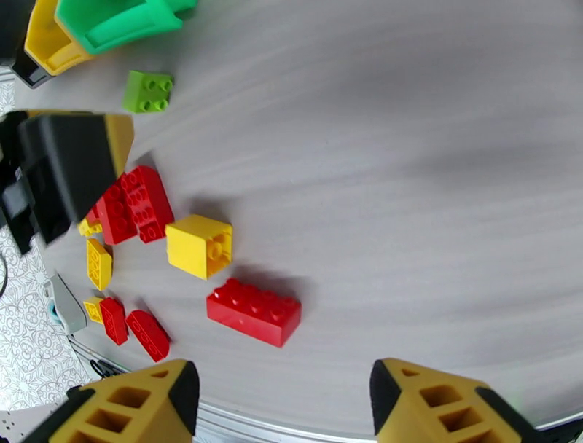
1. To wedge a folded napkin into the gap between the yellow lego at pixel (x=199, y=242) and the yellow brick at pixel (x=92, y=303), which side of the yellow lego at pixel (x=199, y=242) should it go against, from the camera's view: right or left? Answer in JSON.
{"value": "left"}
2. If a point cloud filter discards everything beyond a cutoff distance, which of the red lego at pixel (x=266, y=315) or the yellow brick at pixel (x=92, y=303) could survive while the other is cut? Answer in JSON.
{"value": "the red lego"}
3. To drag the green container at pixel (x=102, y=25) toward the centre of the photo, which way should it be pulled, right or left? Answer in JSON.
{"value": "right"}
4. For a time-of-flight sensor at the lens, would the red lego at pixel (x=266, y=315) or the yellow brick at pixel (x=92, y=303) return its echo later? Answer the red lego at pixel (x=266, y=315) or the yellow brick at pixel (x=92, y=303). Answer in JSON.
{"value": "the yellow brick"}
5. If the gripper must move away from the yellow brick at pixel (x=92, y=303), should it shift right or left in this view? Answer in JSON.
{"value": "right"}
